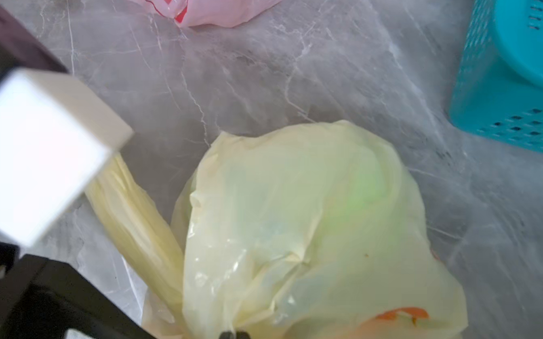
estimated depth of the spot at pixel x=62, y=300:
88 millimetres
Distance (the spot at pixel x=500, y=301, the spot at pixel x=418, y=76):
173 millimetres
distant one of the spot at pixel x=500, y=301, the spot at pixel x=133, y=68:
The spot at pixel x=133, y=68
